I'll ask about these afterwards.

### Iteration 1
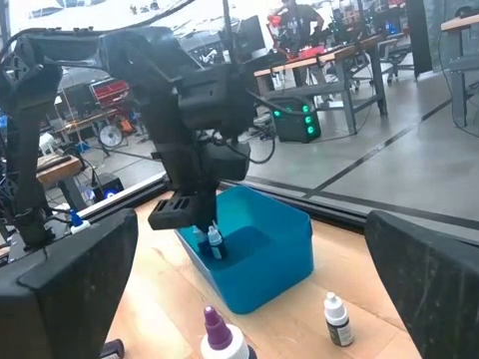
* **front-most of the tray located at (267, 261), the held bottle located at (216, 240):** The tray
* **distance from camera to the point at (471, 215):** 1.679 m

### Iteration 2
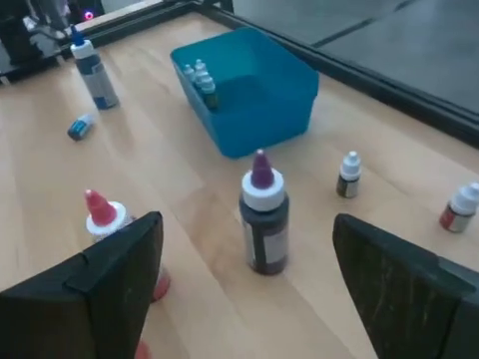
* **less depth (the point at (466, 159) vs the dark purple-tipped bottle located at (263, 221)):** The dark purple-tipped bottle located at (263, 221)
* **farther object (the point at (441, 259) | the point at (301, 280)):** The point at (301, 280)

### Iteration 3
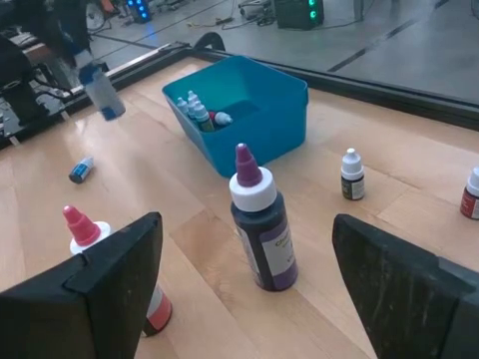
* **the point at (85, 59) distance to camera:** 0.408 m
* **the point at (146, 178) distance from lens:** 0.403 m
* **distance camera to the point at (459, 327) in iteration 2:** 0.060 m

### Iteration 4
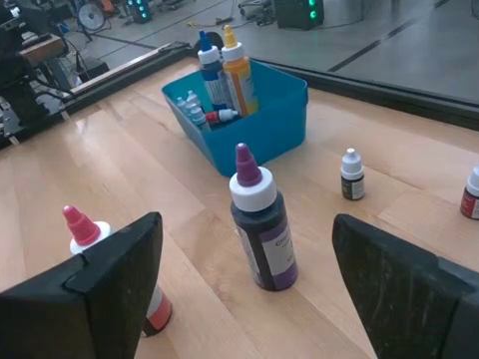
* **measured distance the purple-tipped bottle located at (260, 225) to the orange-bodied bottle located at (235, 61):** 0.275 m
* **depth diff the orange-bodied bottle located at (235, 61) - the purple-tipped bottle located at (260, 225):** 0.210 m
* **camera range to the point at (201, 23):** 4.112 m
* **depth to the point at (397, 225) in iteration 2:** 0.290 m

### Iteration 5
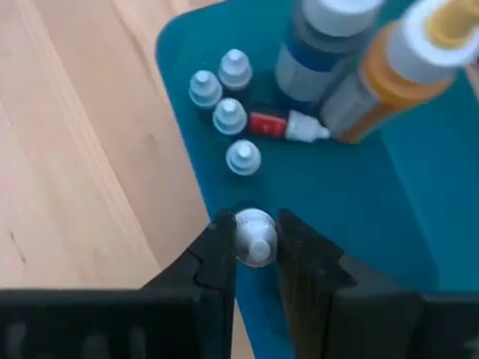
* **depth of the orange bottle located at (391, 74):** 0.126 m

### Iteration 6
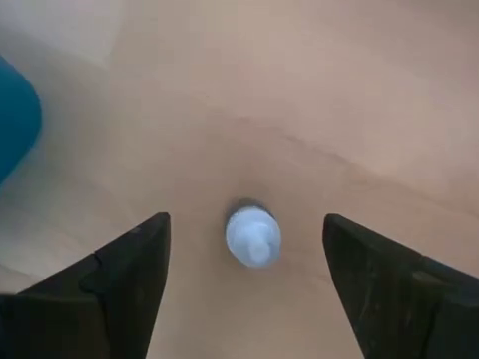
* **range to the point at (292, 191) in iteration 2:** 0.330 m
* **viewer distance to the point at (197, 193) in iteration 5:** 0.198 m
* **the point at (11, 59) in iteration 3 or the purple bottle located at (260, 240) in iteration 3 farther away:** The point at (11, 59) in iteration 3
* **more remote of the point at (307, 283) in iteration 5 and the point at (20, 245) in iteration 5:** The point at (20, 245) in iteration 5
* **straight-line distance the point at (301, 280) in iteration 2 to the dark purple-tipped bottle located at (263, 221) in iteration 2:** 0.080 m
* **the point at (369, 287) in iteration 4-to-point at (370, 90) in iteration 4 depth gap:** 0.314 m
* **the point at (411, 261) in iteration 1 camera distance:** 0.087 m
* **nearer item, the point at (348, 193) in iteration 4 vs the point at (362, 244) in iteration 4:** The point at (362, 244) in iteration 4
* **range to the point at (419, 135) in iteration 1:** 2.773 m
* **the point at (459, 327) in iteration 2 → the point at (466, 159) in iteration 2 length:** 0.333 m
